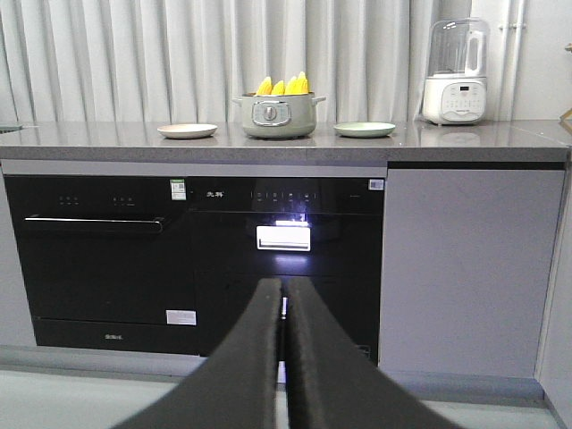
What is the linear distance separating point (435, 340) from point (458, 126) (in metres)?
0.73

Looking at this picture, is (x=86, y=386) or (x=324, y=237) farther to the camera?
(x=86, y=386)

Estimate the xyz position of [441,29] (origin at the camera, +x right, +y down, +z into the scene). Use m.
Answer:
(0.552, -0.614, 1.600)

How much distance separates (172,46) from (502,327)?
1.56m

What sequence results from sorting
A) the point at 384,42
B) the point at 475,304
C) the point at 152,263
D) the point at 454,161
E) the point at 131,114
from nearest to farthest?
1. the point at 454,161
2. the point at 475,304
3. the point at 152,263
4. the point at 384,42
5. the point at 131,114

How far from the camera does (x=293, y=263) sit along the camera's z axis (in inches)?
54.06

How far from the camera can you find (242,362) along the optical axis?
0.261 feet

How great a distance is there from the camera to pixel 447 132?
143.5 centimetres

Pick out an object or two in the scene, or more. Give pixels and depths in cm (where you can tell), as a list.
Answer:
- pale green plate (365,130): 142.0 cm
- cream plate (186,130): 152.8 cm
- grey counter (89,136)
- white blender-type appliance (453,77): 153.5 cm

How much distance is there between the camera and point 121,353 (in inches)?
60.02

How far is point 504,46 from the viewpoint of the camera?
1639mm

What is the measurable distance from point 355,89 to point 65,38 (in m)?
1.21

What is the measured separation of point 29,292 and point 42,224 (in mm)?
260

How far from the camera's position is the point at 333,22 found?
1.69m

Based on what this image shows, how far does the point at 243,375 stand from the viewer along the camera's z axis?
0.243 feet

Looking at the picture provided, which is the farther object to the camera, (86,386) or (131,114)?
(131,114)

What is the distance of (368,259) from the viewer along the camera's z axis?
133.0 cm

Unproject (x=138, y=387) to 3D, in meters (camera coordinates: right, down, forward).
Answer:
(-0.489, 0.615, 1.486)
